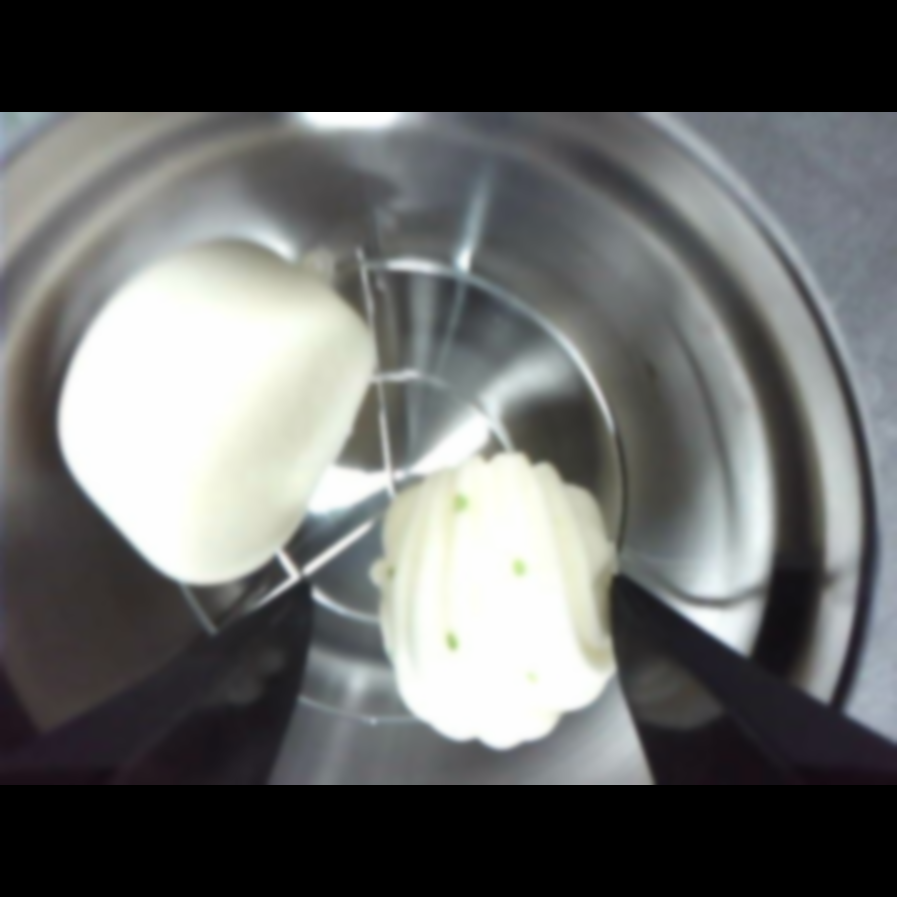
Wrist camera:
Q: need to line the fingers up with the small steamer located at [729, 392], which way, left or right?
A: right
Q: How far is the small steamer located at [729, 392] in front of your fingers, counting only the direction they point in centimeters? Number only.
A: 5.6
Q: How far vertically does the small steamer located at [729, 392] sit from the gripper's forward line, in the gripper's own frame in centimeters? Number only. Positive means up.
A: 2.5
